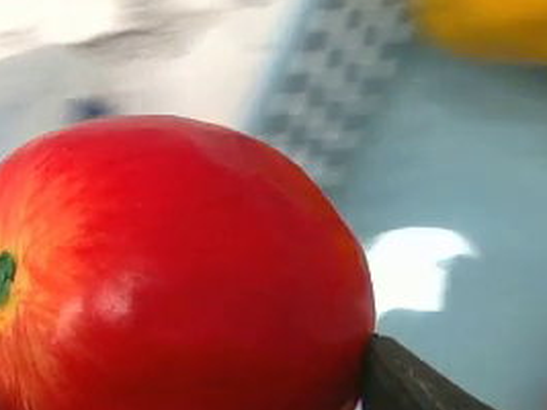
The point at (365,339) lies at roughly 14 cm from the camera.
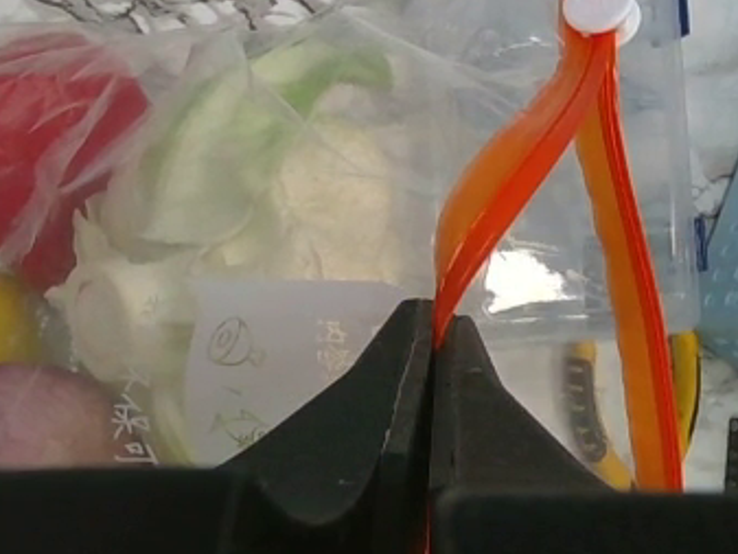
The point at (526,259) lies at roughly 39 cm from the camera.
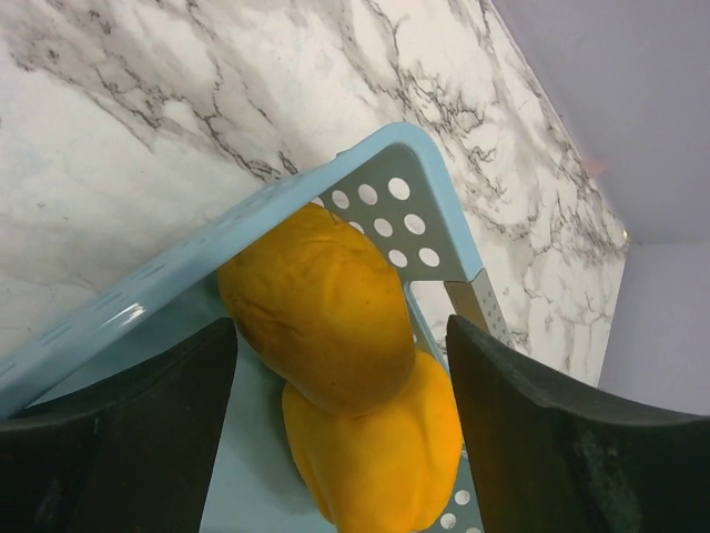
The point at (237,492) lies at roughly 19 cm from the camera.
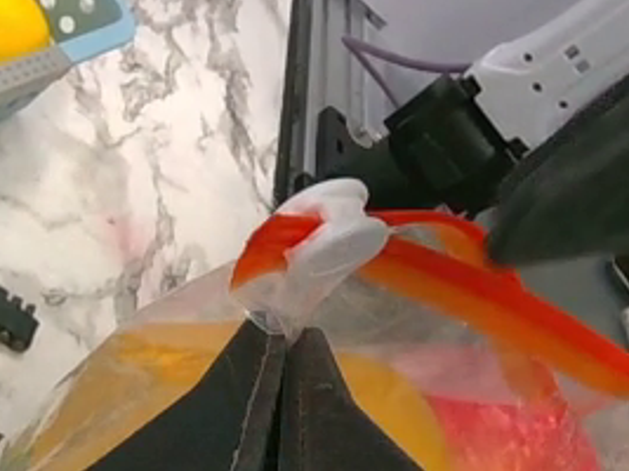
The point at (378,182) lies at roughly 63 cm from the camera.
